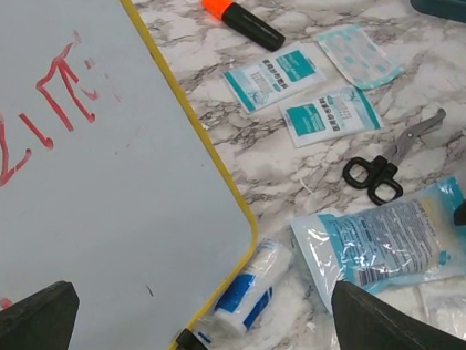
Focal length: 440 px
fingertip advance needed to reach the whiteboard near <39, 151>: 4.1 in
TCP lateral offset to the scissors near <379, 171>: 6.4 in right
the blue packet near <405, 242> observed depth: 15.2 in
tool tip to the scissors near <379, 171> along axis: 9.7 in
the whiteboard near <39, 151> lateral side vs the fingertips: left
